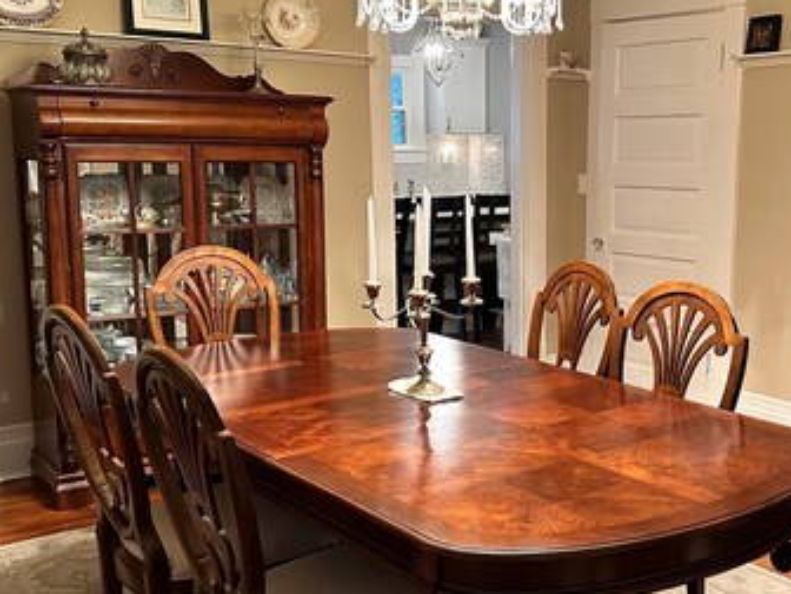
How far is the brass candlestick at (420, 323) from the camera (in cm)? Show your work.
Edges: (422, 276), (422, 403)
Physical size ≈ 31.0 cm
Apparent size = 403 - 276 = 127 px
Focal length ≈ 1030 px
Depth = focal length * physical size / apparent size = 1030 * 31.0 / 127 = 251.4 cm
